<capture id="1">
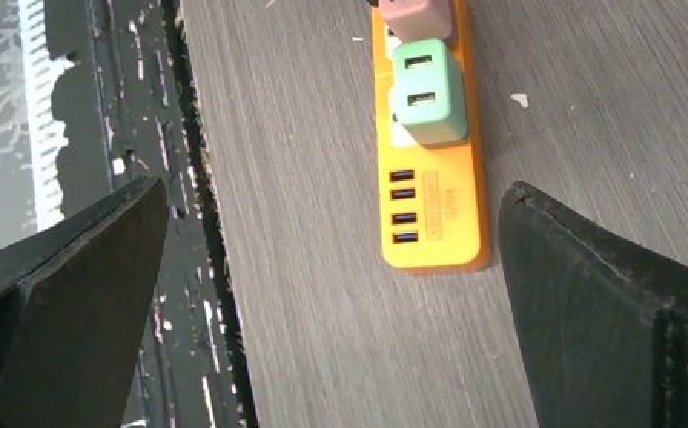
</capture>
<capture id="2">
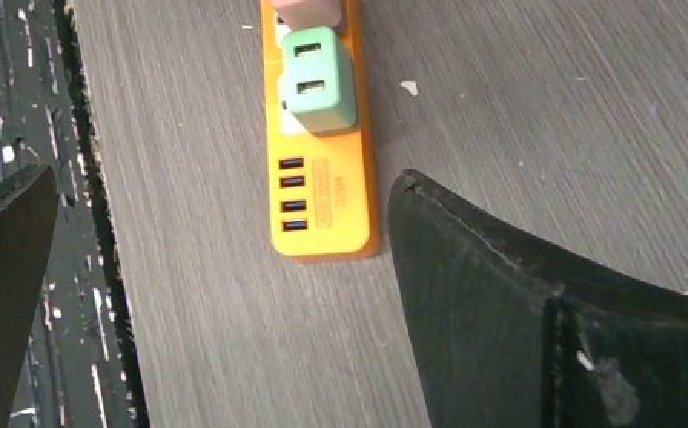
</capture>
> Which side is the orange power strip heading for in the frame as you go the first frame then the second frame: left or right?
left
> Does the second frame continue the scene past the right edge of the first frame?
yes
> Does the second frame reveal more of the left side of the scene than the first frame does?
no
